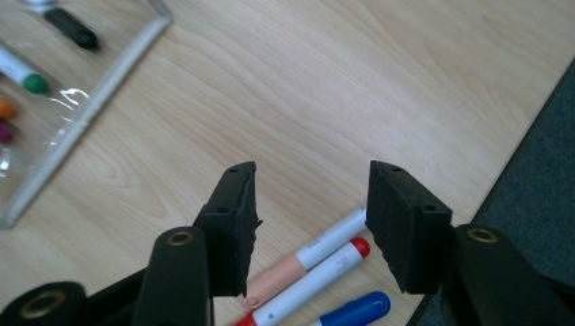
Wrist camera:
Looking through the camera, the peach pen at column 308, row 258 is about 0.21 m away.
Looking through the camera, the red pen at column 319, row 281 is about 0.20 m away.
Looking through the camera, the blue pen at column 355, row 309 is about 0.20 m away.
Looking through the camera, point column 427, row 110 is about 0.23 m away.
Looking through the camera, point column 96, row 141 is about 0.23 m away.
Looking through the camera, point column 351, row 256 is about 0.20 m away.
